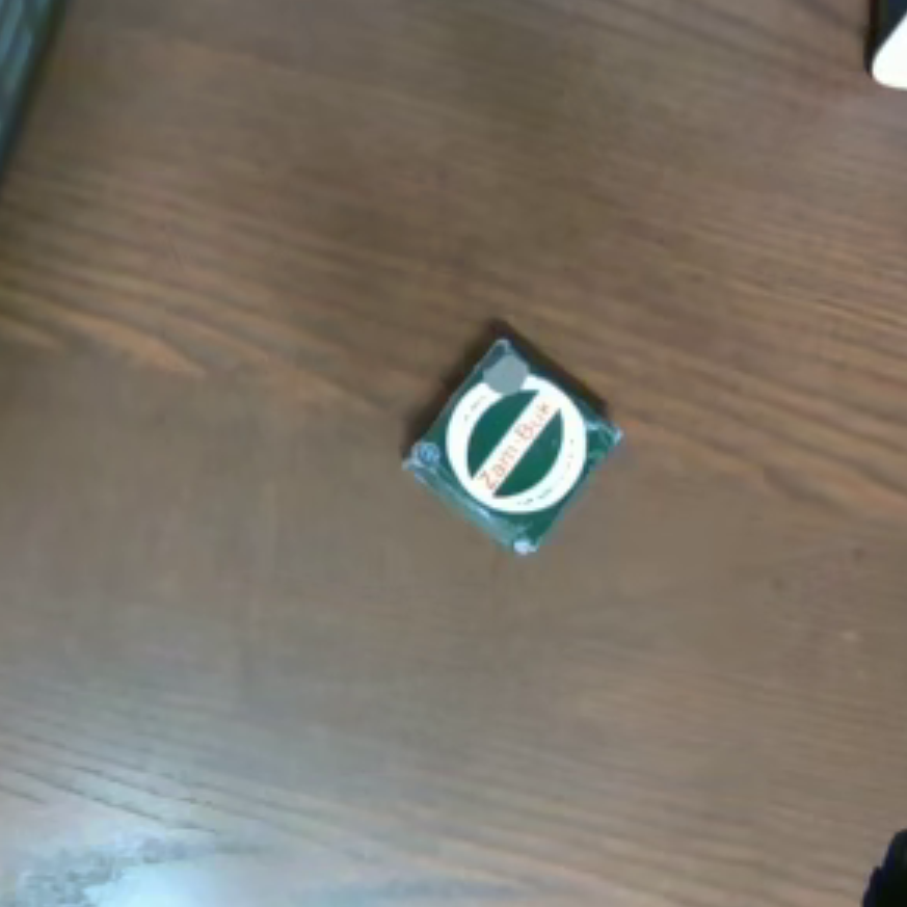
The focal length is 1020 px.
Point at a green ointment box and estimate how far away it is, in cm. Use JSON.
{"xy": [506, 456], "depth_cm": 40.4}
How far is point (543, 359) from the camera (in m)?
0.435
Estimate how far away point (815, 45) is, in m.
0.458
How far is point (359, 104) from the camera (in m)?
0.439
